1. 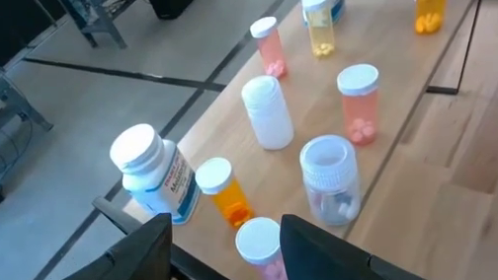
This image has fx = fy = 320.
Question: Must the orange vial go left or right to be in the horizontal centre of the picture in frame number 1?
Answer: left

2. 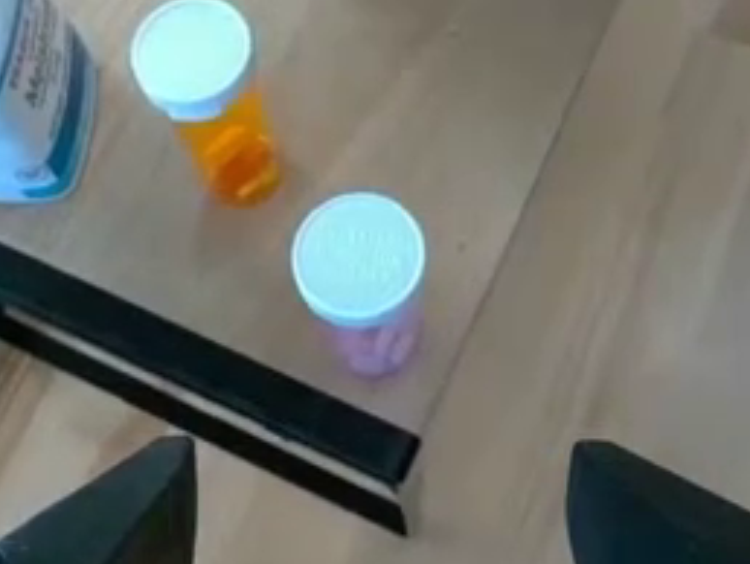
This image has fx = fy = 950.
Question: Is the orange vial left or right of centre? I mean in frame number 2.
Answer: left

